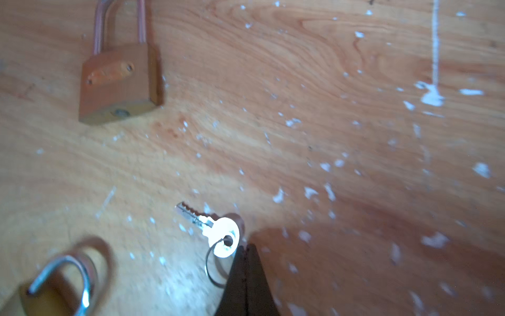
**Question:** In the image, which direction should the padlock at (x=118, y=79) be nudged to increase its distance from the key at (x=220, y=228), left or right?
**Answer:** left

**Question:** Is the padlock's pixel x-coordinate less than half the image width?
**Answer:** yes

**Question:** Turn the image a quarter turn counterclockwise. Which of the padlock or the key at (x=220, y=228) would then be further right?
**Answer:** the key

